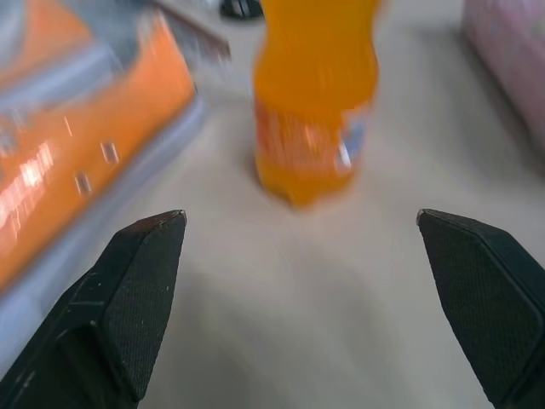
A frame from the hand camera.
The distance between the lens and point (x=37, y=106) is 16.3 centimeters.
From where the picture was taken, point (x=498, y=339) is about 6.6 centimeters away.
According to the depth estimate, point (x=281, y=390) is 12.2 centimeters from the camera.
